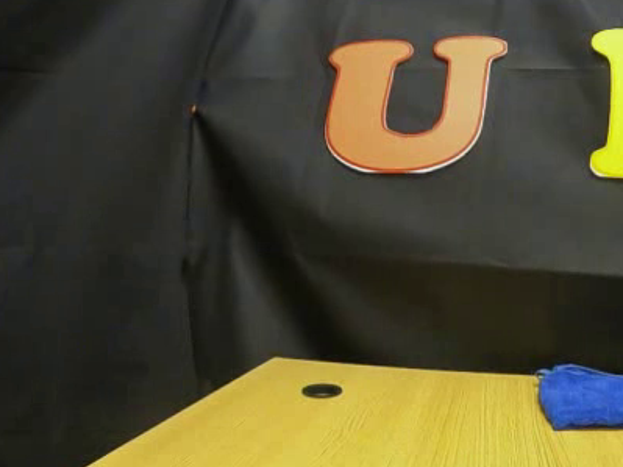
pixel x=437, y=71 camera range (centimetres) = 79.1
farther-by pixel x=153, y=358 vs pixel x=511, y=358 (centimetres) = 14.2
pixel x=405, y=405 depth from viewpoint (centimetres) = 55.6
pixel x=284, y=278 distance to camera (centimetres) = 85.1
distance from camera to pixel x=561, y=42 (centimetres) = 70.2
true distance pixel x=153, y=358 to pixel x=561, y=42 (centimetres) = 89.1
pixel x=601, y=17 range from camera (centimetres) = 67.2
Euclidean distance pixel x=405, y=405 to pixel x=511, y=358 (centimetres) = 21.8
